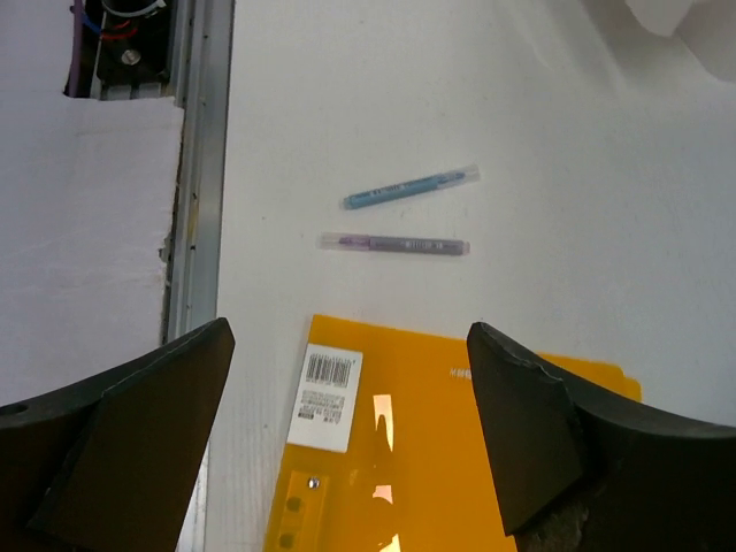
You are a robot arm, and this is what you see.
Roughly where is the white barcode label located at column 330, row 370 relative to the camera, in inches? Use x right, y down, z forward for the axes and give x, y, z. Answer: (-1.1, 2.5, 12.9)
